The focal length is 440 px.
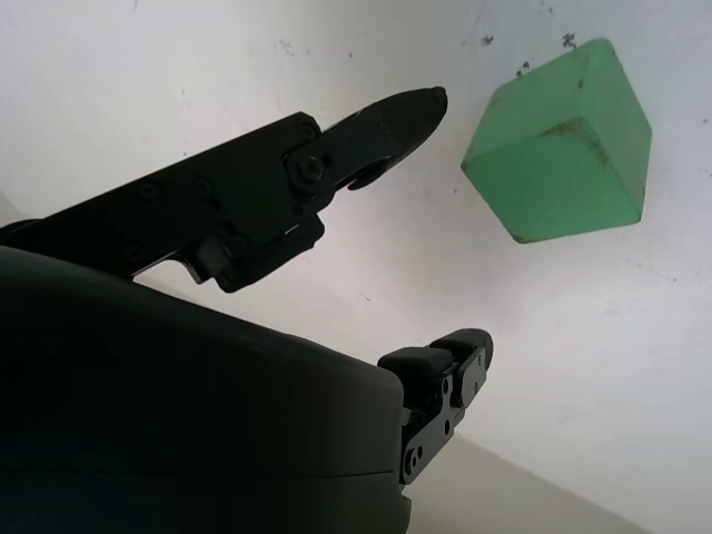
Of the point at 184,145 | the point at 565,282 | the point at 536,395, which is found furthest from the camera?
the point at 536,395

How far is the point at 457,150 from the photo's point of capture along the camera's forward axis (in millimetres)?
222

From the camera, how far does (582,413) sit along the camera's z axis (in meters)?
0.393

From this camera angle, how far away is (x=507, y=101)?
0.171 meters

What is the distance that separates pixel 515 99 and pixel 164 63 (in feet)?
0.719

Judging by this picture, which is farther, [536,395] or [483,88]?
[536,395]

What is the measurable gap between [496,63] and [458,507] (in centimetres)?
71.5

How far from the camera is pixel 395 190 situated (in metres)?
0.268

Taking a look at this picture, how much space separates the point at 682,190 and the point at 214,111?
264mm

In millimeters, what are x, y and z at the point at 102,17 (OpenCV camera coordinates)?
(-159, -152, 263)

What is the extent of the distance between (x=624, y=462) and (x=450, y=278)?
0.993 ft

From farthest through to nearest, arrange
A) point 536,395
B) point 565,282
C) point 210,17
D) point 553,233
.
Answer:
1. point 536,395
2. point 565,282
3. point 210,17
4. point 553,233

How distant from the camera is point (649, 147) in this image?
167mm

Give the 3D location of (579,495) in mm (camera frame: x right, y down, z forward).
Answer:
(289, 308, 587)

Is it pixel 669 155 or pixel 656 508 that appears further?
pixel 656 508

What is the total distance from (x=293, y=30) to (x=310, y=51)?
0.040ft

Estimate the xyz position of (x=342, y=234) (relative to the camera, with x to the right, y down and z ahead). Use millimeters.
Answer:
(-18, -26, 333)

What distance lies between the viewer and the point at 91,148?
0.409 m

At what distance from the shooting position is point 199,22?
231 mm

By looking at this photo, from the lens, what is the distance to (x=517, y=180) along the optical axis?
0.160m

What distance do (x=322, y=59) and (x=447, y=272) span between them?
0.164 meters

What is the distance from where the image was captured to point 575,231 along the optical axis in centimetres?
16.7

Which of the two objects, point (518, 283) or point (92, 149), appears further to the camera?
point (92, 149)
